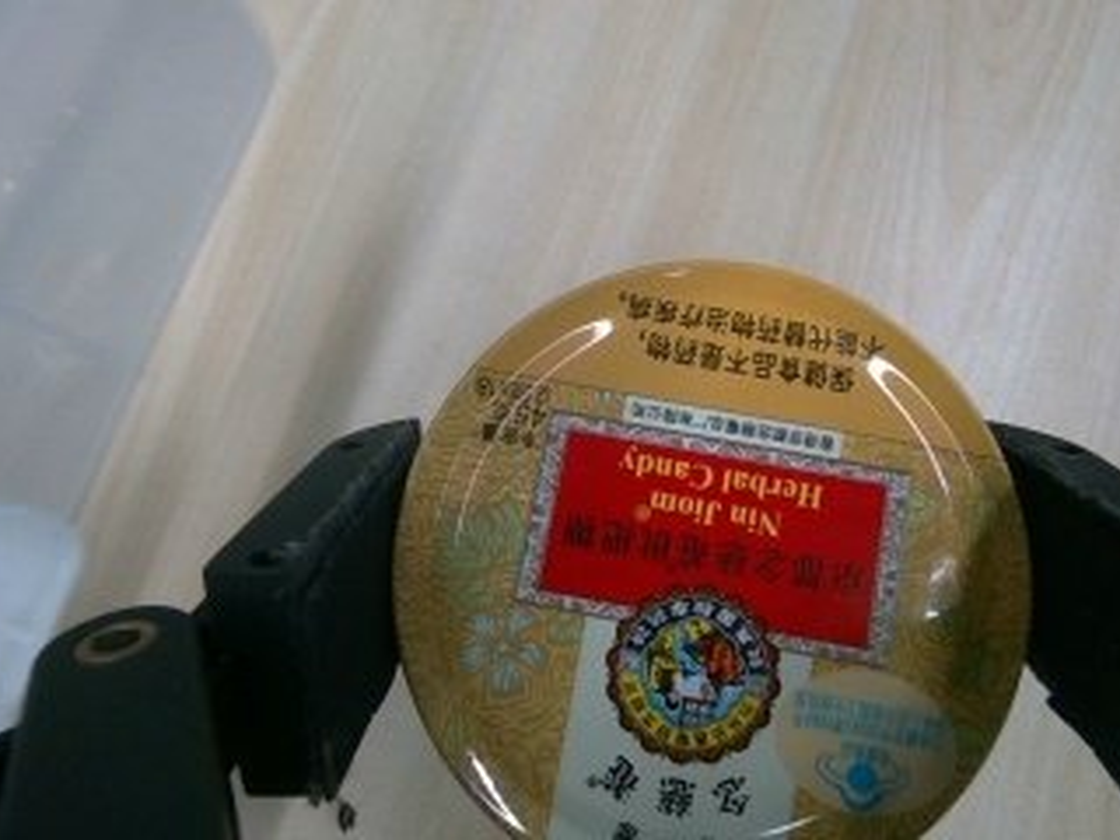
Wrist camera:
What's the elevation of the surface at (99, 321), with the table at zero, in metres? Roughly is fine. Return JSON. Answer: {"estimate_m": 0.00}
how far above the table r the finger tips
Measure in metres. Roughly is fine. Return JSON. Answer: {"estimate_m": 0.05}
